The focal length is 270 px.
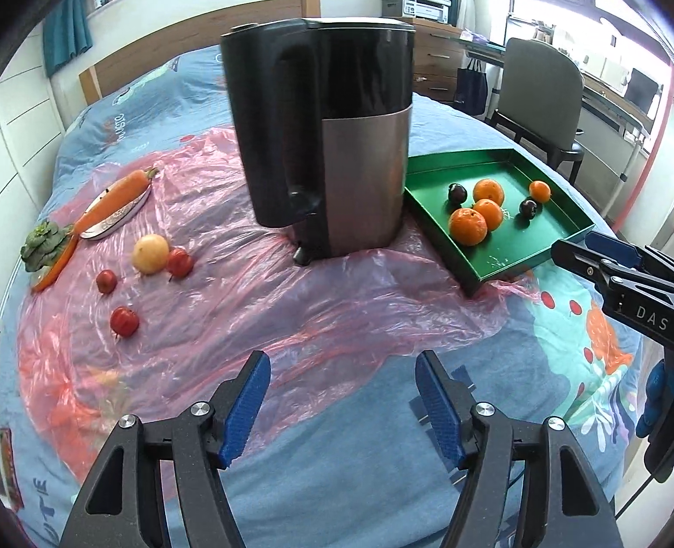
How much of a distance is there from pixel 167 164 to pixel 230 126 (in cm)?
16.3

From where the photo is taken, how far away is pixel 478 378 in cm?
19.8

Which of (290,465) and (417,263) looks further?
(417,263)

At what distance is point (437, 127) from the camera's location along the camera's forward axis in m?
0.506

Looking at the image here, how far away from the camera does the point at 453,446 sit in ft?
0.209

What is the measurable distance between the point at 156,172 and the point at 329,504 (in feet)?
1.899

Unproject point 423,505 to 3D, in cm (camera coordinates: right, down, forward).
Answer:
(6.7, 17.9, 14.2)

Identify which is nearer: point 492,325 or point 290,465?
point 290,465

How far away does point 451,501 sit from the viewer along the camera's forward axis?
141 mm

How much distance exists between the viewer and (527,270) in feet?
0.868

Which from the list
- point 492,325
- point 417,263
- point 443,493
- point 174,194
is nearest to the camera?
point 443,493

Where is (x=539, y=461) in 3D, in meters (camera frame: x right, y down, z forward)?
(0.064, 0.058, 0.050)

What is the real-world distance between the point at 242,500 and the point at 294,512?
0.042 metres

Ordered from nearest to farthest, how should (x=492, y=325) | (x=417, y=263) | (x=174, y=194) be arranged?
(x=492, y=325), (x=417, y=263), (x=174, y=194)

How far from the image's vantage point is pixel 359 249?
0.282 meters

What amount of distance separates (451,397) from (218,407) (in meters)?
0.078

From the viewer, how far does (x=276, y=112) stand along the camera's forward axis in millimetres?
132

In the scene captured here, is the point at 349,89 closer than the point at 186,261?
Yes

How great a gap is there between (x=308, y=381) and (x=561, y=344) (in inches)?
10.22

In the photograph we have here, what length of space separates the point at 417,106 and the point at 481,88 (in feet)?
4.057

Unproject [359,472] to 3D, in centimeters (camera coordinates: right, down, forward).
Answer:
(1.6, 14.8, 16.0)

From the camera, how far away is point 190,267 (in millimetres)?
283

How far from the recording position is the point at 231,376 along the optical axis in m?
0.207
